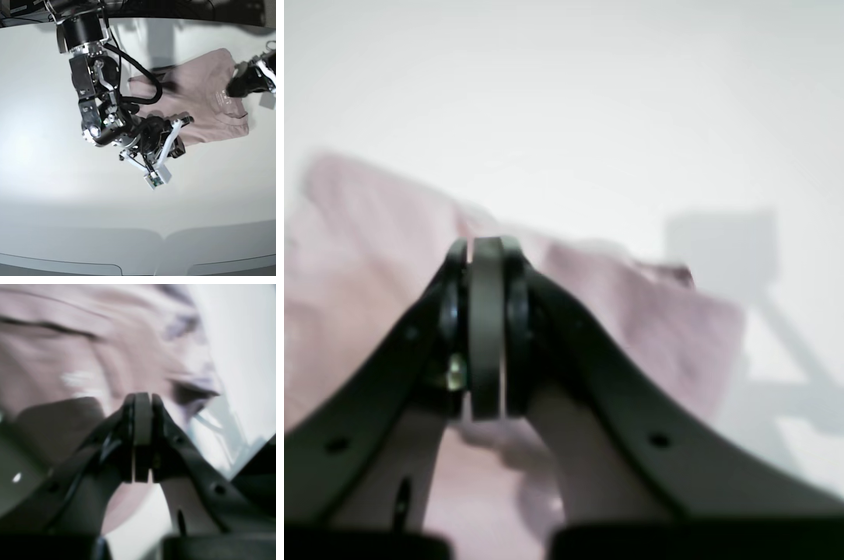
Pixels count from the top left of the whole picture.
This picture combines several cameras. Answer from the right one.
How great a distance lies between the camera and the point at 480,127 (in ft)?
0.767

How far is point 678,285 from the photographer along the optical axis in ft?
0.642

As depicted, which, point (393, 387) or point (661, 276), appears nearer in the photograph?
point (393, 387)

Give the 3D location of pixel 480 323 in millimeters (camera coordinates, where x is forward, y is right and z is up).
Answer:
(88, -18, -9)

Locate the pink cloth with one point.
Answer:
[367, 311]

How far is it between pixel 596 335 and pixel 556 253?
0.125 metres

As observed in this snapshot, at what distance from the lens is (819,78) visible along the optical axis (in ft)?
0.695

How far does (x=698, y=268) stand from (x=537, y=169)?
0.091 m

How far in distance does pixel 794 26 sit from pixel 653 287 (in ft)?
0.471

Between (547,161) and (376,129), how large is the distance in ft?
0.369

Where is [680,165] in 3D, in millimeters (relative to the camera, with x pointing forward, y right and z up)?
(210, 53, 53)

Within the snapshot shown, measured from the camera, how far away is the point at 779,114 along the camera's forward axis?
21.0 centimetres

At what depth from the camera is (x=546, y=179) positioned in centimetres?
21.8

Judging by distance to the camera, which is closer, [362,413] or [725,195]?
[362,413]

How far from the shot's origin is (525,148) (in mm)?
225

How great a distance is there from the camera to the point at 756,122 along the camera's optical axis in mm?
210

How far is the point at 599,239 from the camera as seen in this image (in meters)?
0.206
